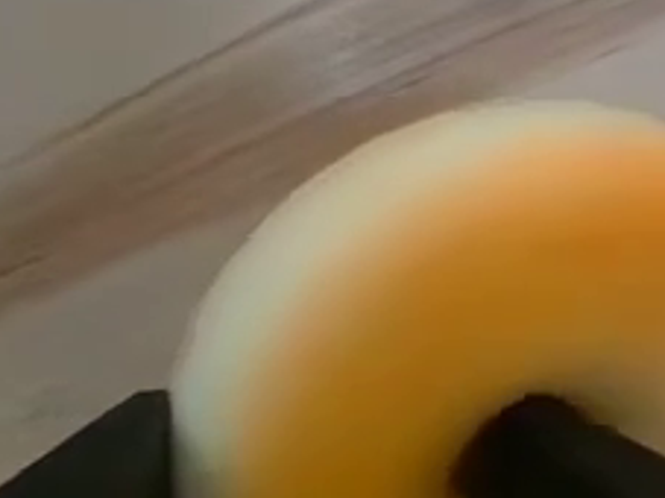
Guess how far the surface at (473, 417) is from the lens. [m]

0.094

From the camera, how far is the surface at (27, 13) in m?

0.104

Range to the surface at (291, 309) in m?

0.088

